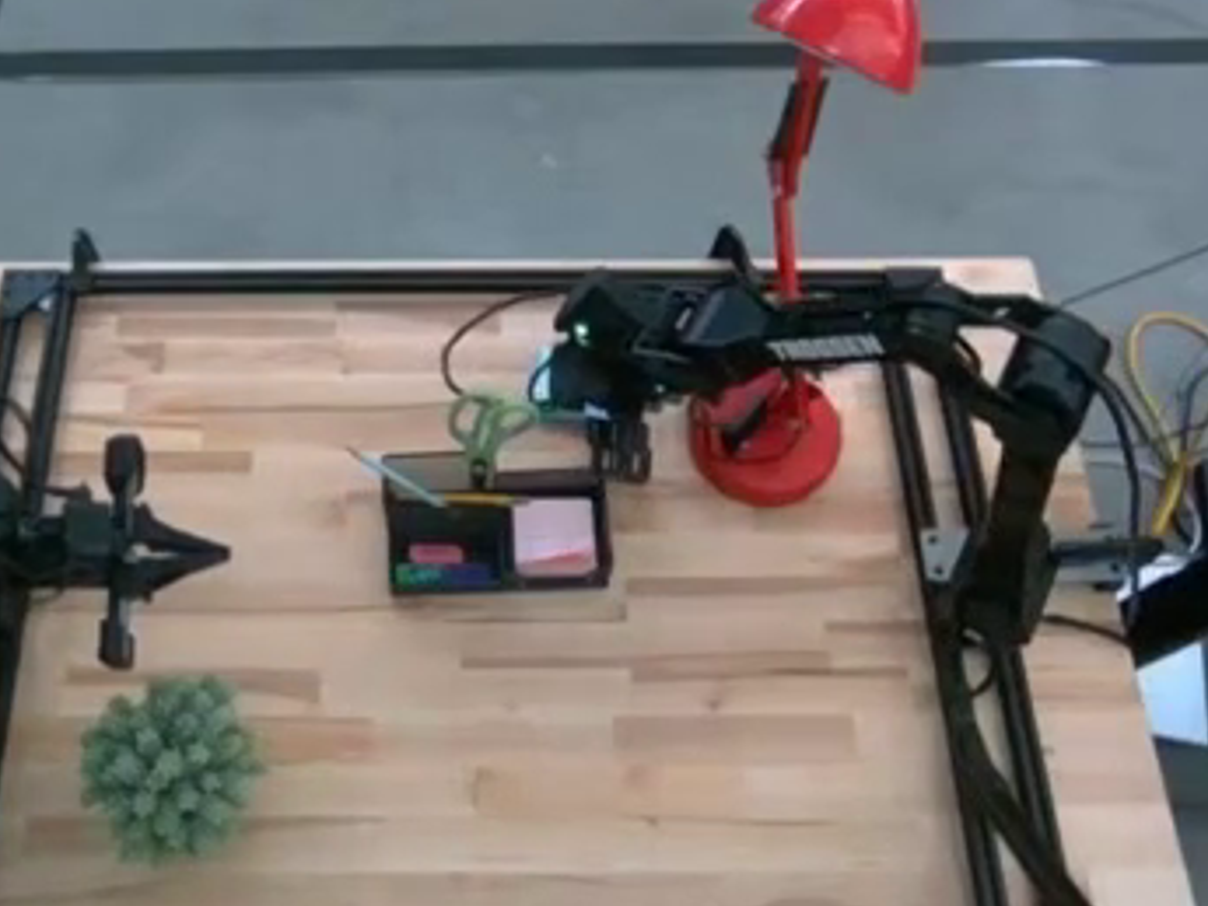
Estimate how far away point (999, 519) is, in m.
0.849
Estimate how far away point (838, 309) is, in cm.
78.8
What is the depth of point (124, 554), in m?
0.906
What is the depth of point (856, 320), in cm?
76.9
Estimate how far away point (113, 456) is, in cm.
90.4
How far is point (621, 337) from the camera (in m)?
0.928
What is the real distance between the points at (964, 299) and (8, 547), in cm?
69.8
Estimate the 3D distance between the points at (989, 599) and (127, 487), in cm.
70.8
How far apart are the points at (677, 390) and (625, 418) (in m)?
0.112
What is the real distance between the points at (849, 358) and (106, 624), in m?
0.586
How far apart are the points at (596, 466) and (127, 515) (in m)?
0.417
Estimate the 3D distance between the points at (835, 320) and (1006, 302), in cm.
10.8
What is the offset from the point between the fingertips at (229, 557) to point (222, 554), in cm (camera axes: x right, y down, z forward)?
-0.4, -0.4, -0.7
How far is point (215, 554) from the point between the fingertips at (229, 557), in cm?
1.4
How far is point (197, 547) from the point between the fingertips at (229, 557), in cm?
2.8
